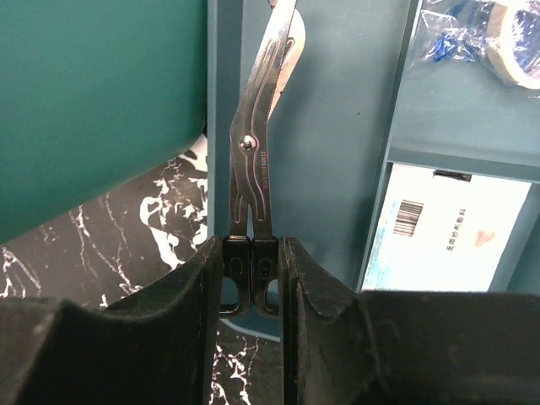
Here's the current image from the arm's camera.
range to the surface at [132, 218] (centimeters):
21.4
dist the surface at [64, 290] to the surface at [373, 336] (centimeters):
28.8
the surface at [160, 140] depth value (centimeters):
13.2
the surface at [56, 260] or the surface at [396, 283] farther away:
surface at [56, 260]
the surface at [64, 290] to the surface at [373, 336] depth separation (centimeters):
22.4
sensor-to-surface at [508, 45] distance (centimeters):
11.6
